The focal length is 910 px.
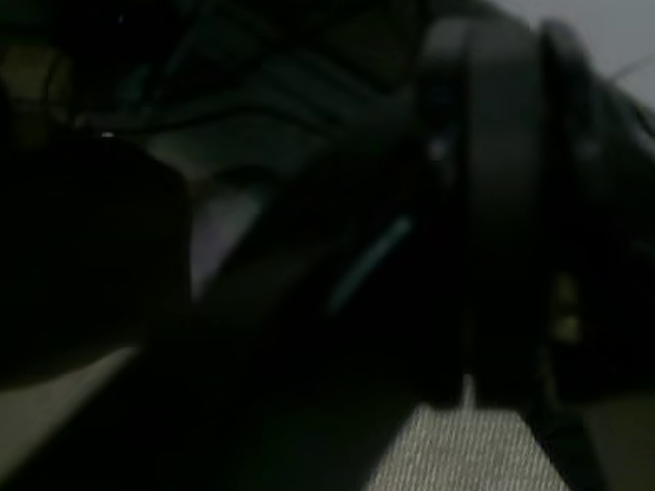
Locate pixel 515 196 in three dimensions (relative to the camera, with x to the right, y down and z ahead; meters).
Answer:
(0.020, -0.005, 0.093)

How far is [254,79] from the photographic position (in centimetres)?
94.3

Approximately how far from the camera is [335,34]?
911mm

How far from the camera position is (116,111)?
99.8cm

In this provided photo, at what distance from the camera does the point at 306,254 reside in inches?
3.10

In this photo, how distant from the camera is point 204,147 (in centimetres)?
96.4

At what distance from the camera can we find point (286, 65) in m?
0.931

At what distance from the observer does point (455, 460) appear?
0.961m

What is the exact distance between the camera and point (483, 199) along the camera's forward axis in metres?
0.094

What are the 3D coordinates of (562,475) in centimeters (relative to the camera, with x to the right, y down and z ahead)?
(24.0, 23.1, 92.6)

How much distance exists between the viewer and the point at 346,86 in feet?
3.003
